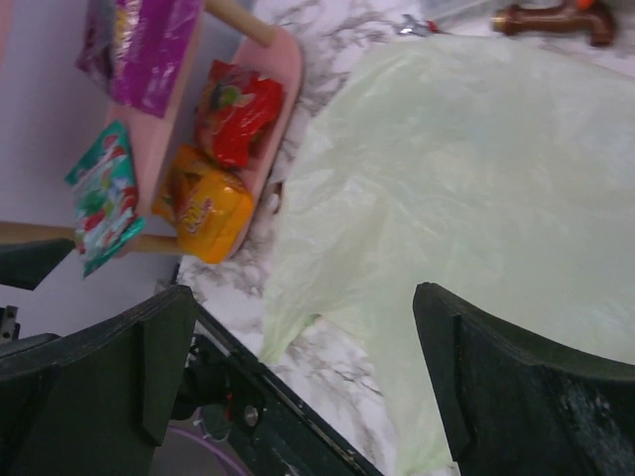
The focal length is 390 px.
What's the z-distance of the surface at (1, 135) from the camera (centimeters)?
55.7
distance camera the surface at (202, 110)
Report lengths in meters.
0.591
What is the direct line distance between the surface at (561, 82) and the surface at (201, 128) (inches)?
18.9
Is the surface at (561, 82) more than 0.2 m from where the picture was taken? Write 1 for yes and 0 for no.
1
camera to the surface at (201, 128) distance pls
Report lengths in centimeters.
59.1
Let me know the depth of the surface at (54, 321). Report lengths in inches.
27.7
